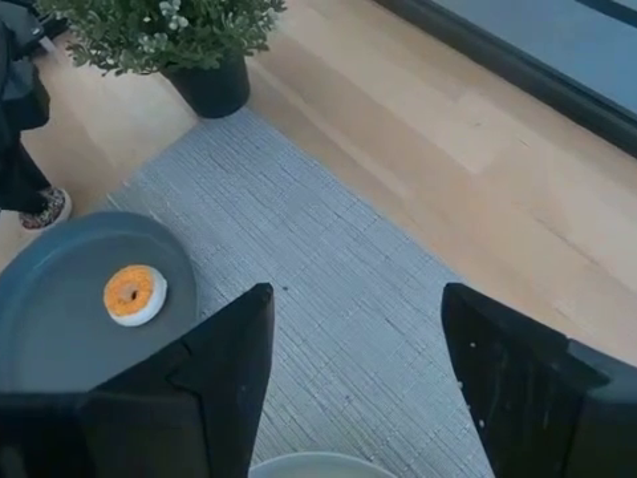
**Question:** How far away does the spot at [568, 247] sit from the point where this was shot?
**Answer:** 32.2 cm

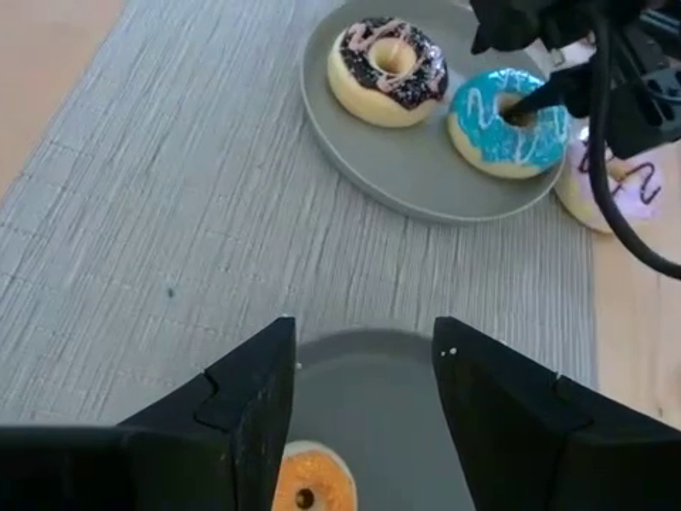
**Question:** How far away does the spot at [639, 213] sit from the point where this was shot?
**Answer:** 32.7 cm

